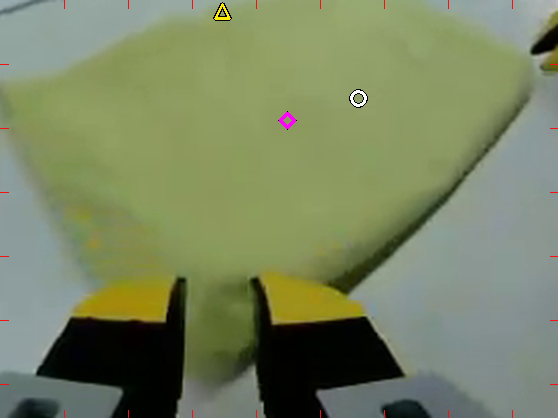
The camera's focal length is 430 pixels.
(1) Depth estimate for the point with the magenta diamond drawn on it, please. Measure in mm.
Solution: That's 240 mm.
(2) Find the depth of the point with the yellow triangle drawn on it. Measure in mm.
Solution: 305 mm.
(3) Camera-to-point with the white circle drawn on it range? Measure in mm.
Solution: The point with the white circle drawn on it sits about 260 mm away.
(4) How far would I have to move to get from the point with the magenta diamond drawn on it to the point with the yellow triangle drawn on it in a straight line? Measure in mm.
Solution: Roughly 131 mm in a straight line.
